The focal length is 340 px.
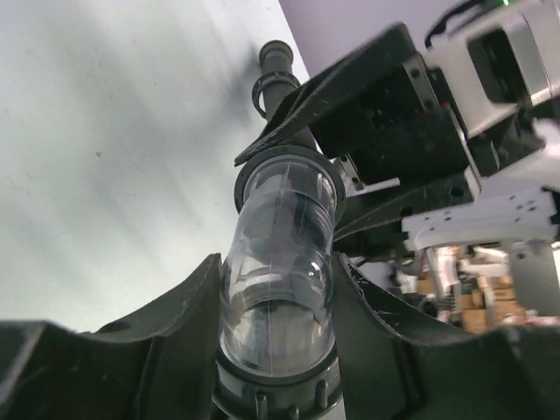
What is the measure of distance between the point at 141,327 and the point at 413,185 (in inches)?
7.43

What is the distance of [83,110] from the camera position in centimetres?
28.7

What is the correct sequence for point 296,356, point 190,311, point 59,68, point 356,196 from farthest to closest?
point 59,68
point 356,196
point 296,356
point 190,311

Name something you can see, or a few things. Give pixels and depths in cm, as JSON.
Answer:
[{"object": "grey ribbed nut", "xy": [276, 398], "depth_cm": 11.3}]

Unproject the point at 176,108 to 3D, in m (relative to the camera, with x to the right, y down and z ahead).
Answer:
(-0.118, -0.115, 0.377)

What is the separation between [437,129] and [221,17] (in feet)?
1.29

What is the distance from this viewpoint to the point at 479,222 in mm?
481

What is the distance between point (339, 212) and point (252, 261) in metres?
0.10

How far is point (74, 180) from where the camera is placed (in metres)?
0.27

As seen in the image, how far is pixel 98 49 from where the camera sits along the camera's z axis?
307 mm

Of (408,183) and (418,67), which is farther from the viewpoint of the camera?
(408,183)

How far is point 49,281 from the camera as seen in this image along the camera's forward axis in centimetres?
24.4

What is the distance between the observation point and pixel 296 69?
65.4 cm

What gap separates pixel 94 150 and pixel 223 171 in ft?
0.53

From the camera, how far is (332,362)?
0.12 m

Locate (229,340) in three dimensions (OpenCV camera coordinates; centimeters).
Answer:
(-1.8, 4.4, 11.7)

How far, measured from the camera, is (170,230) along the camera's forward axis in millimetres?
342

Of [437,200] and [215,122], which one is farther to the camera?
[215,122]
